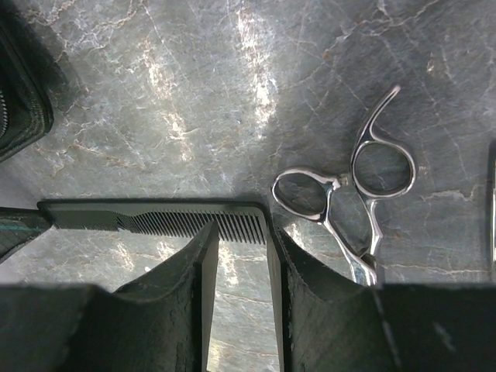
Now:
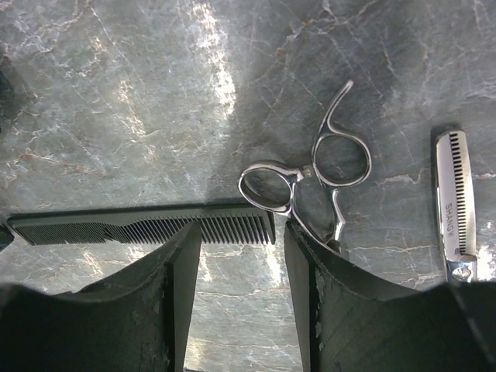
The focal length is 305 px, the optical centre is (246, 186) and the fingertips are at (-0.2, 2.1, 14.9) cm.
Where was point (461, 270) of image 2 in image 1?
out of view
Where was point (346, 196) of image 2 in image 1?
[387, 209]
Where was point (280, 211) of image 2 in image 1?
[314, 219]
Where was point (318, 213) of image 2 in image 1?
[354, 224]
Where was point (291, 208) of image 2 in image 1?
[326, 217]
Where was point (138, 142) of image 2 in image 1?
[177, 140]
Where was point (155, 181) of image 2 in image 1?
[191, 179]
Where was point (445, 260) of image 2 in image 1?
out of view
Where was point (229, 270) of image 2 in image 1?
[256, 274]
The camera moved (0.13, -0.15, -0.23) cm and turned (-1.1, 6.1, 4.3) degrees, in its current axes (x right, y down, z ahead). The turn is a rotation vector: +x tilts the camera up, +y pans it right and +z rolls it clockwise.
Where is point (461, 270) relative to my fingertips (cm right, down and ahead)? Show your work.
Same point in image 1: out of view, so can't triangulate
Depth by eye ≈ 13.4 cm
Right of the camera ≈ 9.6 cm
Down from the camera ≈ 3.7 cm
From the fingertips = (right, down, depth) - fingertips = (9.6, 3.7, 13.4) - (-0.2, 2.1, 14.9) = (9.8, 1.6, -1.5) cm
Between the fingers? no
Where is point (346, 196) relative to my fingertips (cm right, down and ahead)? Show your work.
Same point in image 1: (387, 209)
Lens distortion: small
Without the rotation = (387, 209) rotated by (1.1, -6.1, -4.3) degrees = (350, 193)
Parallax in x = 350 - 346 = 4 px, too small to triangulate
Depth by eye ≈ 13.2 cm
Right of the camera = (x - centre x) × depth / focal length = (346 - 246) × 13.2 / 305 = 4.3 cm
Down from the camera = (y - centre y) × depth / focal length = (196 - 186) × 13.2 / 305 = 0.4 cm
From the fingertips = (right, down, depth) - fingertips = (4.3, 0.4, 13.2) - (-0.2, 2.1, 14.9) = (4.5, -1.7, -1.7) cm
Between the fingers? no
